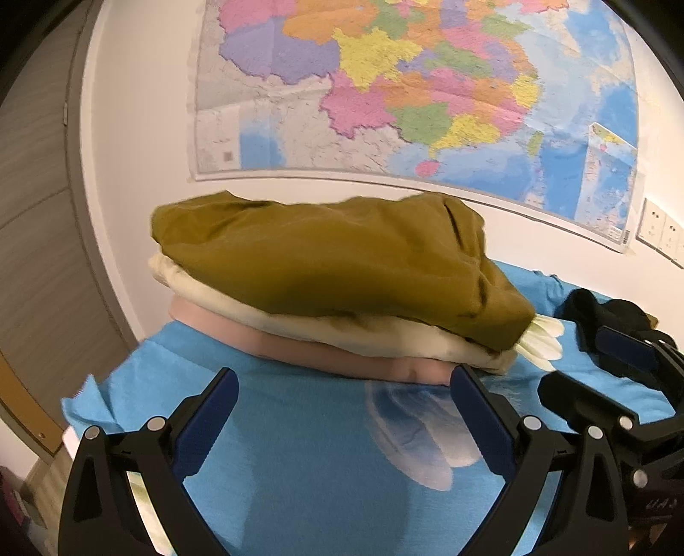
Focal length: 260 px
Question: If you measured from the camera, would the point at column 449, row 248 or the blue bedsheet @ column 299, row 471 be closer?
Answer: I'd say the blue bedsheet @ column 299, row 471.

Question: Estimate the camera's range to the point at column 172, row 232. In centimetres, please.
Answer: It's roughly 27.9 centimetres from the lens.

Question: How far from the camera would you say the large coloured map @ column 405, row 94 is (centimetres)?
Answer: Maybe 31.3 centimetres.

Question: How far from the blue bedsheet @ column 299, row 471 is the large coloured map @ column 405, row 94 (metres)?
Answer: They're about 0.496 metres apart.

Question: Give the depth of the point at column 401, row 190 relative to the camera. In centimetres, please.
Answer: Approximately 40.1 centimetres.

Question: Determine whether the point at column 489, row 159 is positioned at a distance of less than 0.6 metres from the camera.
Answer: Yes

